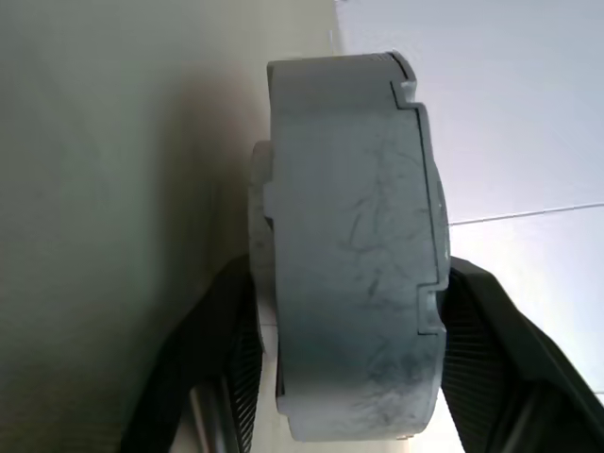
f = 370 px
In this image, the depth of the spot at (426,291) is roughly 0.065 metres.
From the viewpoint of this photo, the light grey lid at (433,189) is 0.069 metres away.
In this image, the depth of the spot at (156,248) is roughly 0.082 metres.
